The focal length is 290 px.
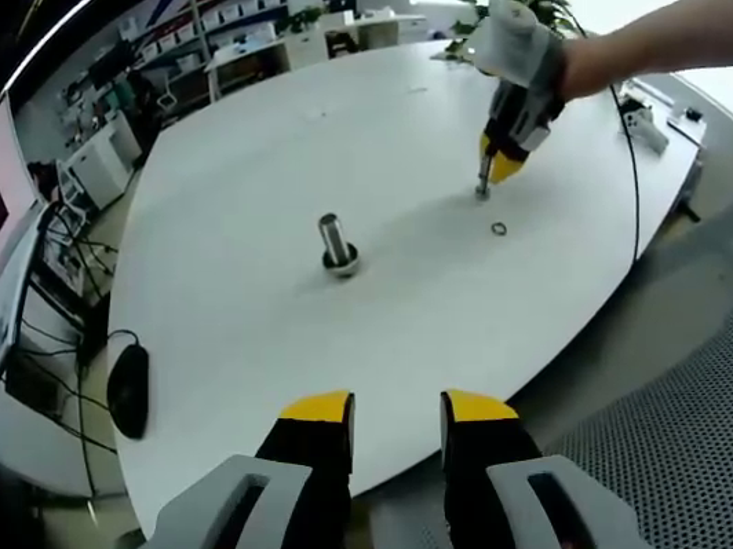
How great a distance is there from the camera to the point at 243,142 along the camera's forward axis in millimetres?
536

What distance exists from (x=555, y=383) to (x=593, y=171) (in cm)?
36.1

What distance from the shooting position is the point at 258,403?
22.8 centimetres

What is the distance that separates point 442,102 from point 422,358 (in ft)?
1.743

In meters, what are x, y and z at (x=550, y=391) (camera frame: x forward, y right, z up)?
(0.195, 0.152, -0.101)

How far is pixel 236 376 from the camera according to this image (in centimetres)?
24.5

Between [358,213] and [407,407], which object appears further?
[358,213]

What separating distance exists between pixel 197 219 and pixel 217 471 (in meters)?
0.433

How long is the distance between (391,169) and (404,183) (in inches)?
1.48

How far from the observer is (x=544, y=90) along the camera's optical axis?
18.3cm

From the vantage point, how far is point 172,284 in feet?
1.072

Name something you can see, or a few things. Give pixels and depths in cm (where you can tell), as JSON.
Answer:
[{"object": "loose washer", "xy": [498, 227], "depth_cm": 30.1}, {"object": "stud", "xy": [335, 244], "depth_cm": 26.1}, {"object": "black mouse", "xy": [128, 392]}]

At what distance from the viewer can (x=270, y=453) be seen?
7.0cm

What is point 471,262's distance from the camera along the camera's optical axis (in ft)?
0.919

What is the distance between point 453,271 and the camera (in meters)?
0.277

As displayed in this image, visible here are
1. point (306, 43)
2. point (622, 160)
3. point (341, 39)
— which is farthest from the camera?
point (341, 39)

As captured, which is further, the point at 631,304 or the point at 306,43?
the point at 306,43

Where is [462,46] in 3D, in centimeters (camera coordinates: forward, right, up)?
(65.1, 27.6, 69.9)
